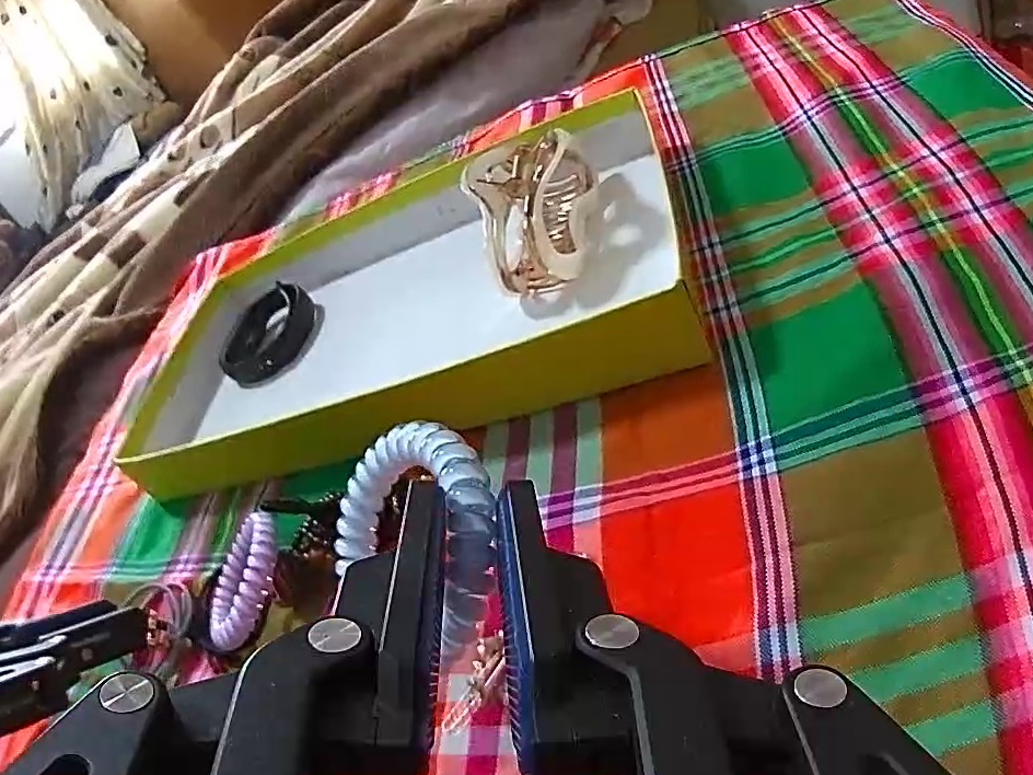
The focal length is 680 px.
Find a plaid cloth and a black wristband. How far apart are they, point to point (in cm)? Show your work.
Plaid cloth: at (994, 455), depth ≈ 12.8 cm
Black wristband: at (246, 356), depth ≈ 36.1 cm
Difference in the image plane ≈ 25.4 cm
Depth difference = 36.1 - 12.8 = 23.3 cm
Distance = √(difference in the image plane² + depth difference²) = √(25.4² + 23.3²) = 34.5 cm
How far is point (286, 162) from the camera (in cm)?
65.5
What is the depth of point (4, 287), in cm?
186.6
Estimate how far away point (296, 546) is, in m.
0.224
